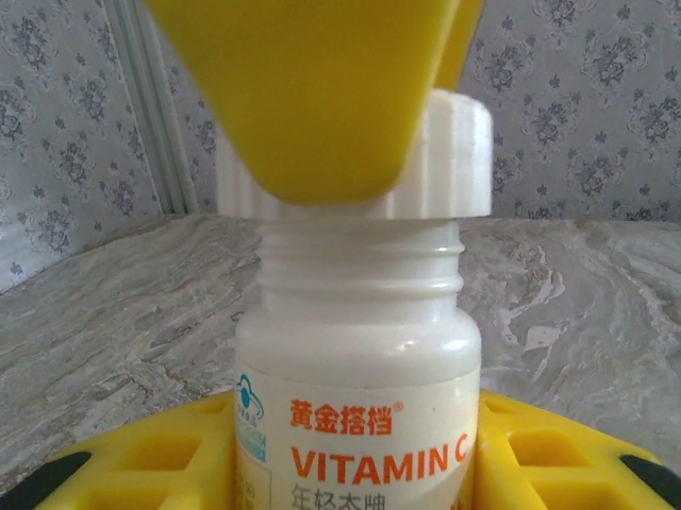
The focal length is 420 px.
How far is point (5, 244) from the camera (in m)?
0.42
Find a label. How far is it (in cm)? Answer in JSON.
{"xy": [320, 448], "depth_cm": 5.7}
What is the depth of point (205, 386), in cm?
27.6
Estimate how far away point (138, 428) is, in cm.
7.0
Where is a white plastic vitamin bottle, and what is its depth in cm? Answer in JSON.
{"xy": [358, 367], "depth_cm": 5.5}
